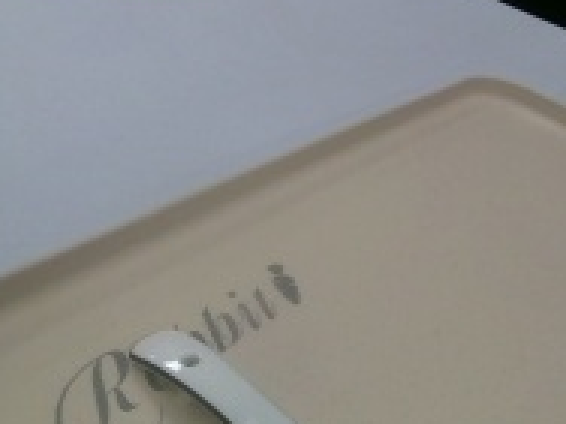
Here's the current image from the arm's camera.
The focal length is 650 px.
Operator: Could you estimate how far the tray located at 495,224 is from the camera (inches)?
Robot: 11.8 in
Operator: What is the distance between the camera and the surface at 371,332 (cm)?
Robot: 22.6 cm
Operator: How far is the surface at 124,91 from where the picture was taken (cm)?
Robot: 31.1 cm
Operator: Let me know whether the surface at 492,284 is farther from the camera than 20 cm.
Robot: yes
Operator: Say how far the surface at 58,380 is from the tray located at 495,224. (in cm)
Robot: 20.1 cm
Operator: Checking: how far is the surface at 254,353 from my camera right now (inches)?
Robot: 8.0 in
